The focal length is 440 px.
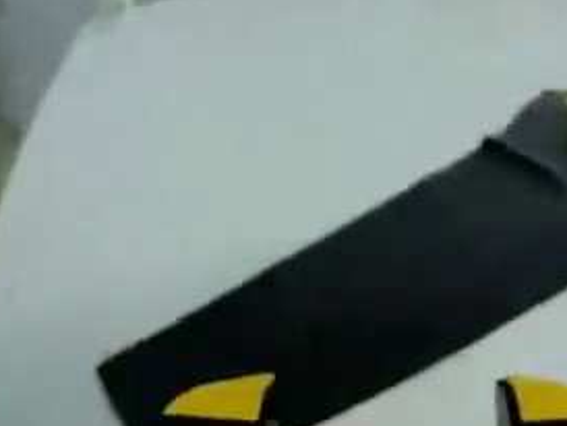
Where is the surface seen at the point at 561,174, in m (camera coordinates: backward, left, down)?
(-0.270, -0.198, -0.026)

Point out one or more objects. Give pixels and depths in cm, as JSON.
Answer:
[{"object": "white table", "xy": [249, 106], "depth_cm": 40.9}]

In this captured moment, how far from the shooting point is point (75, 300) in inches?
10.89

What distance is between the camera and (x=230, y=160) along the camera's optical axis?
0.352 meters

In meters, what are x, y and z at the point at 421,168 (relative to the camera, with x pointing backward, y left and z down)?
(-0.303, -0.098, -0.032)

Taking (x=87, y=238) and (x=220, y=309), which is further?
(x=87, y=238)

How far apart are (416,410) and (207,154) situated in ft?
0.851

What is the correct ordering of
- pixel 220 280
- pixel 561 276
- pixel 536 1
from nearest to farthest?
pixel 561 276 → pixel 220 280 → pixel 536 1

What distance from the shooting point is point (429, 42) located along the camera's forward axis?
1.498ft

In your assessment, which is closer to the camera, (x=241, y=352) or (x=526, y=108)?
(x=241, y=352)

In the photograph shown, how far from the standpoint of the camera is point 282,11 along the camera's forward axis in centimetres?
60.7

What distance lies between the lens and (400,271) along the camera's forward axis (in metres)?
0.245

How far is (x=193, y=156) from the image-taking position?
0.367 m

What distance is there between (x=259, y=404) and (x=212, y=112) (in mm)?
353

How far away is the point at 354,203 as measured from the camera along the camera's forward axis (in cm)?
29.1

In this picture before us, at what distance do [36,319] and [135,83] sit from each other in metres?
0.327

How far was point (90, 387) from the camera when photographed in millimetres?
227
